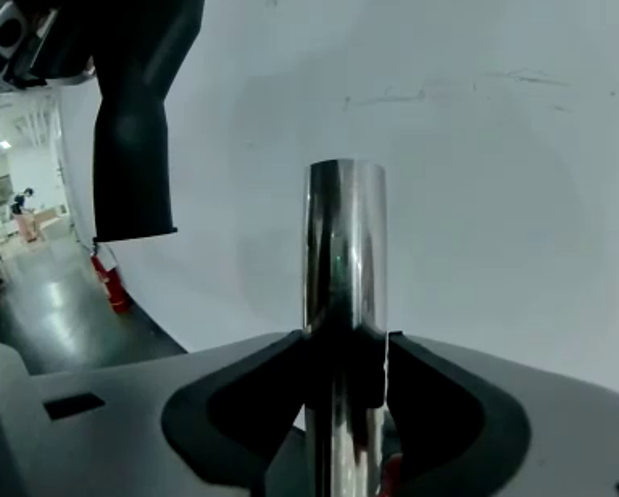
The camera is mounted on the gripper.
Next, the distance between the spot at x=239, y=60 and the spot at x=395, y=168. Measure in mm. A rough figure will do. Just the number.
282
What's the depth of the spot at x=460, y=191 in this frame? Measure in mm. A rough figure will do. Just the number.
214
What's the depth of the spot at x=218, y=307 in this frame? Measure in mm. A rough figure will do. Just the number.
602
